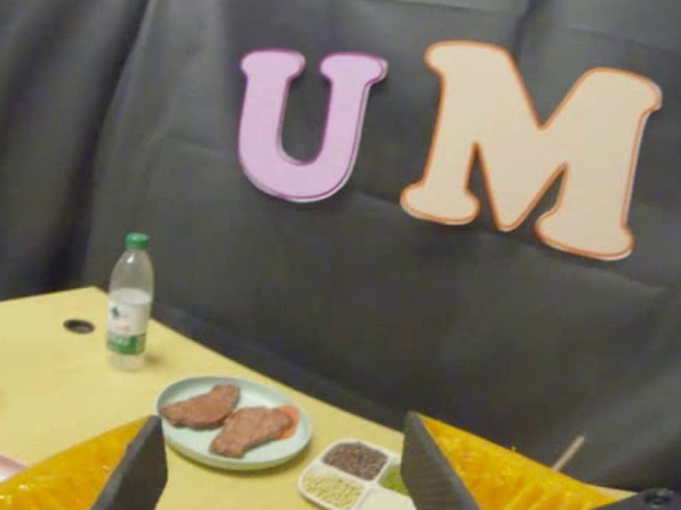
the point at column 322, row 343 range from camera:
31.0 inches.
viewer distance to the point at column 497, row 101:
23.7 inches.
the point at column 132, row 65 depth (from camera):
35.5 inches.
